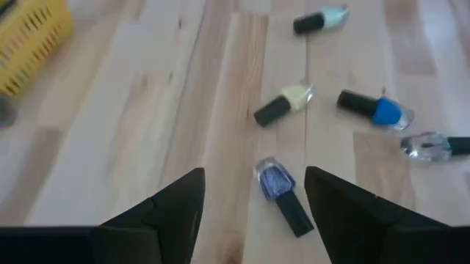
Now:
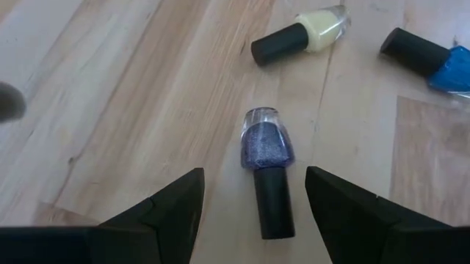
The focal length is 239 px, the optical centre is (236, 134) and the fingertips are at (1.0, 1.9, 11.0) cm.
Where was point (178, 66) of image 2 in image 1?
[206, 133]
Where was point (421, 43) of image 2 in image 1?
[360, 97]
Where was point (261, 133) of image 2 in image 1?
[271, 174]
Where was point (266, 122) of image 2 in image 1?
[273, 166]
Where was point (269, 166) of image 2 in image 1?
[284, 193]
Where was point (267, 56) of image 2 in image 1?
[266, 121]
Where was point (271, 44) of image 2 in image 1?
[267, 112]
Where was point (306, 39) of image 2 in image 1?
[288, 104]
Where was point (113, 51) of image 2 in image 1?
[159, 128]
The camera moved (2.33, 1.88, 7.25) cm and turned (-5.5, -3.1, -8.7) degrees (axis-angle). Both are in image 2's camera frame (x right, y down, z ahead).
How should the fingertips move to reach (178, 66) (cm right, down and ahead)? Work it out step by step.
Same point in image 1: (206, 133)
Lens distortion: small
With the camera's turn undone = (206, 133) rotated by (5.5, 3.1, 8.7) degrees = (221, 107)
Parallax in x = 221 - 178 = 43 px
Pixels from centre = 221 - 236 = -15 px
Depth = (focal length * move right - pixels from centre * move ahead) / parallax = (239 * 2.33 - (-15) * 7.25) / 43 = (556.87 - (-108.75)) / 43 = 665.62 / 43 = 15.5 cm
Right of the camera = (x - centre x) * depth / focal length = (178 - 236) * 15.5 / 239 = -3.8 cm
Down from the camera = (y - centre y) * depth / focal length = (66 - 134) * 15.5 / 239 = -4.4 cm
Offset = (right, down, depth) - fingertips = (-3.8, -4.4, 15.5) - (1.0, 1.9, 11.0) = (-4.8, -6.3, 4.5) cm
Between the fingers? no
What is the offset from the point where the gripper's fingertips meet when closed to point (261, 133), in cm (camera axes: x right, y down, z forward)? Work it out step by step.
Same point in image 1: (271, 174)
Lens distortion: small
With the camera's turn undone = (271, 174) rotated by (5.5, 3.1, 8.7) degrees = (279, 157)
Parallax in y = 157 - 133 = 24 px
Pixels from centre = 157 - 134 = 23 px
Depth = (focal length * move down - pixels from centre * move ahead) / parallax = (239 * 1.88 - 23 * 7.25) / 24 = (449.32 - 166.75) / 24 = 282.57 / 24 = 11.8 cm
Right of the camera = (x - centre x) * depth / focal length = (261 - 236) * 11.8 / 239 = 1.2 cm
Down from the camera = (y - centre y) * depth / focal length = (133 - 134) * 11.8 / 239 = 0.0 cm
Offset = (right, down, depth) - fingertips = (1.2, 0.0, 11.8) - (1.0, 1.9, 11.0) = (0.2, -1.9, 0.8) cm
Between the fingers? maybe
